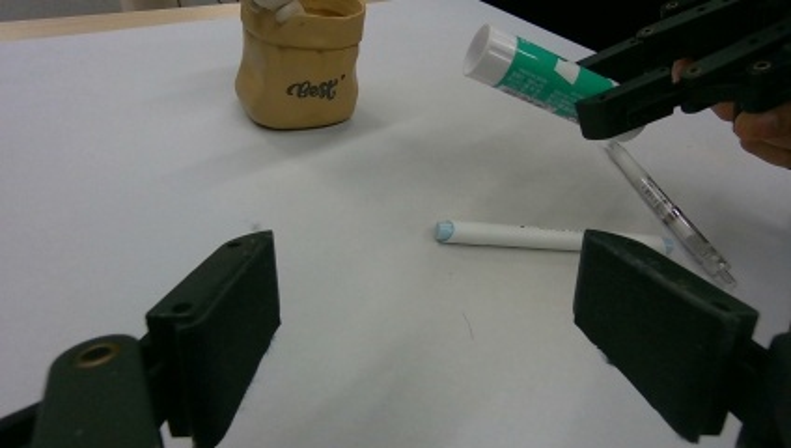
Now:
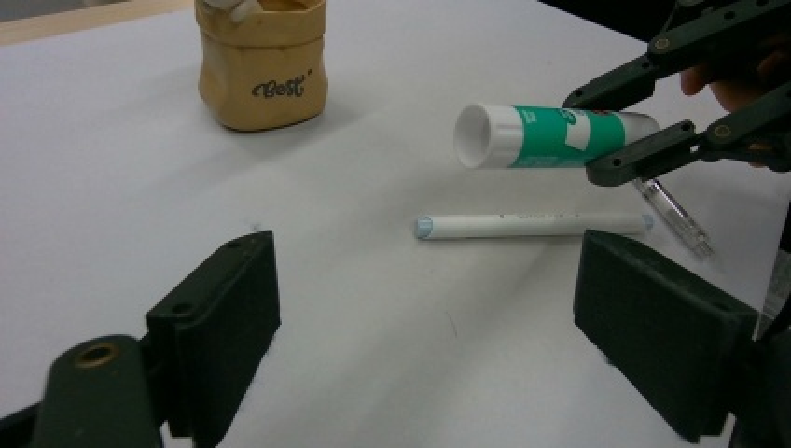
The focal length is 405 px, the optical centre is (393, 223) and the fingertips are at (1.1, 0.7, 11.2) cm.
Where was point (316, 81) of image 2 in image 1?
[347, 86]
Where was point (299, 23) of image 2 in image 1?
[338, 28]
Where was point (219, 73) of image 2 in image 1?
[257, 70]
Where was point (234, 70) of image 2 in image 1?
[272, 68]
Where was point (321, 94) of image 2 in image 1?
[351, 100]
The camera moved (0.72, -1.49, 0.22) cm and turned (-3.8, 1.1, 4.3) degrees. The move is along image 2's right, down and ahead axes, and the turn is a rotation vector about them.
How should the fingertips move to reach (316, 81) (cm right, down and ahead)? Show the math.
Same point in image 1: (347, 86)
Lens distortion: small
Without the rotation = (347, 86) rotated by (3.8, -1.1, -4.3) degrees = (326, 59)
Parallax in y = 59 - 81 = -22 px
Pixels from centre = 59 - 223 = -164 px
Depth = (focal length × move down - pixels from centre × move ahead) / parallax = (405 × (-1.49) - (-164) × 0.22) / (-22) = (-603.45 - (-36.08)) / (-22) = -567.37 / (-22) = 25.8 cm
Right of the camera = (x - centre x) × depth / focal length = (316 - 393) × 25.8 / 405 = -4.9 cm
Down from the camera = (y - centre y) × depth / focal length = (81 - 223) × 25.8 / 405 = -9.0 cm
Offset = (right, down, depth) - fingertips = (-4.9, -9.0, 25.8) - (1.1, 0.7, 11.2) = (-6.0, -9.7, 14.6) cm
Between the fingers? no
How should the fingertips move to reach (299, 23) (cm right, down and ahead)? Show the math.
Same point in image 1: (338, 28)
Lens distortion: small
Without the rotation = (338, 28) rotated by (3.8, -1.1, -4.3) degrees = (312, -2)
Parallax in y = -2 - 23 = -25 px
Pixels from centre = -2 - 223 = -225 px
Depth = (focal length × move down - pixels from centre × move ahead) / parallax = (405 × (-1.49) - (-225) × 0.22) / (-25) = (-603.45 - (-49.5)) / (-25) = -553.95 / (-25) = 22.2 cm
Right of the camera = (x - centre x) × depth / focal length = (299 - 393) × 22.2 / 405 = -5.2 cm
Down from the camera = (y - centre y) × depth / focal length = (23 - 223) × 22.2 / 405 = -11.0 cm
Offset = (right, down, depth) - fingertips = (-5.2, -11.0, 22.2) - (1.1, 0.7, 11.2) = (-6.3, -11.7, 11.0) cm
Between the fingers? no
